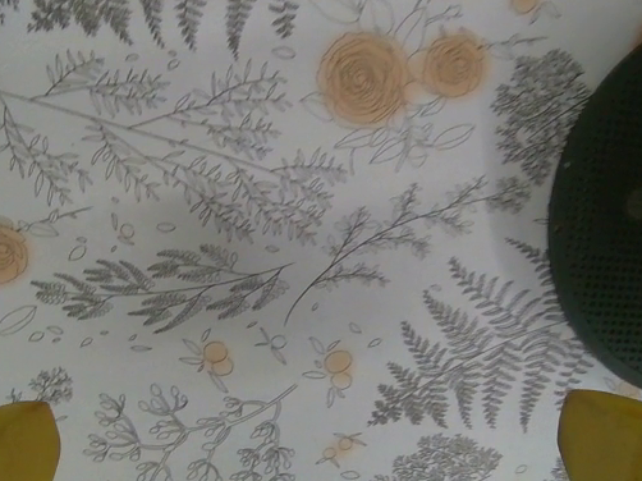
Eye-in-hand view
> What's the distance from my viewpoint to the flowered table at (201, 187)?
21.4 centimeters, roughly.
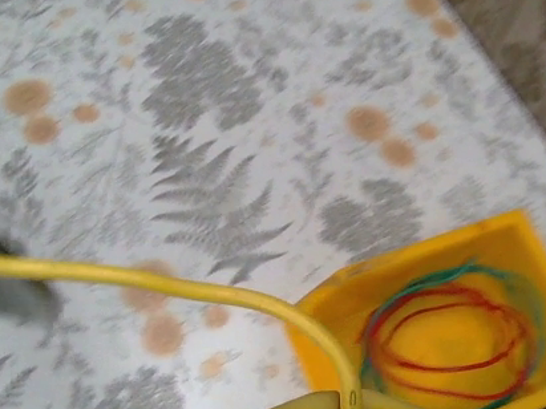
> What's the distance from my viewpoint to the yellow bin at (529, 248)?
33.3 centimeters, roughly.
